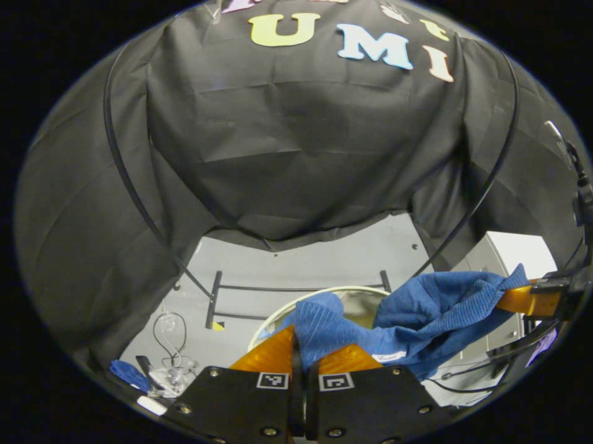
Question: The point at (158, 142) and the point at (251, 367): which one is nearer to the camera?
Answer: point at (251, 367)

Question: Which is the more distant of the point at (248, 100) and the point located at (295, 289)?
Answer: point located at (295, 289)

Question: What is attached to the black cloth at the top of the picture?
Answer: Colourful letters

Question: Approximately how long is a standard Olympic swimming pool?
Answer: 50 metres

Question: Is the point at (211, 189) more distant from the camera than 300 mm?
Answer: Yes.

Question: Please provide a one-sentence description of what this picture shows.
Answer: A fisheye view shows a robotic gripper and a second gripper at the right with a piece of blue fabric between them, in a workspace enclosed by black cloth with colourful letters at the top.

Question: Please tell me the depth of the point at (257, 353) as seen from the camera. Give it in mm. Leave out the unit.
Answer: 84

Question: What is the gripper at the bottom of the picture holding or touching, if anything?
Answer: A piece of blue fabric

